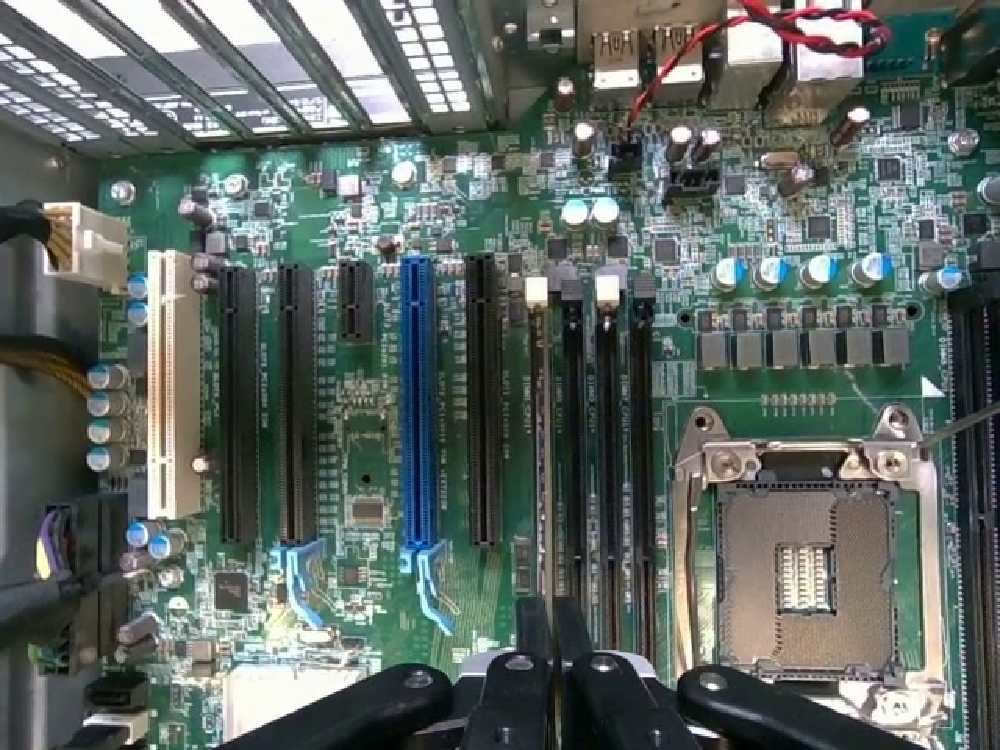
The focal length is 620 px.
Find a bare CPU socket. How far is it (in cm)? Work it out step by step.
Pixel: (803, 571)
Edges: (805, 483), (807, 673)
Apparent span = sqrt((807 - 805)^2 + (673 - 483)^2) = 190 px
True span: about 5.7 cm
Depth = focal length * true span / apparent span = 620 * 5.7 / 190 = 18.6 cm
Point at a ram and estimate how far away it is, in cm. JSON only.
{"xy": [541, 452], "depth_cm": 19.1}
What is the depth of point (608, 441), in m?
0.19
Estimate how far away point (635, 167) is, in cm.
19.2
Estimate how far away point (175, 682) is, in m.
0.21
